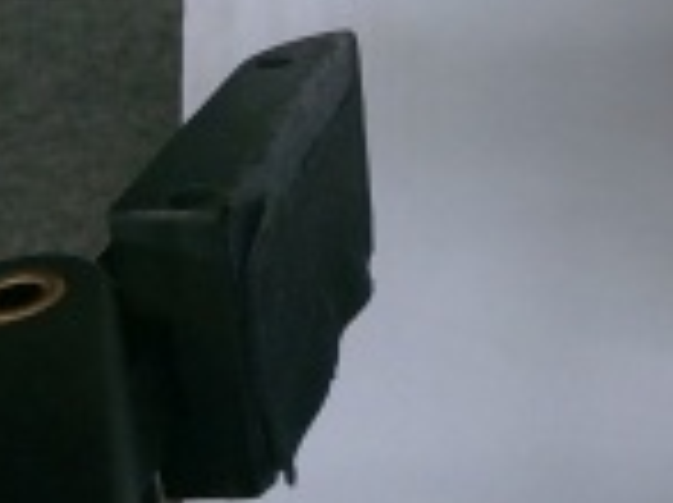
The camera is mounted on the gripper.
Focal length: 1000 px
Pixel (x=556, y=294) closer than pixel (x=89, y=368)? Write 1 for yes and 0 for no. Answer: 0
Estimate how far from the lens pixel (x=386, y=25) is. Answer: 223 millimetres
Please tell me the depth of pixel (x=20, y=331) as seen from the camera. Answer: 77 millimetres
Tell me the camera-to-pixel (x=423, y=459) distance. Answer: 217 millimetres
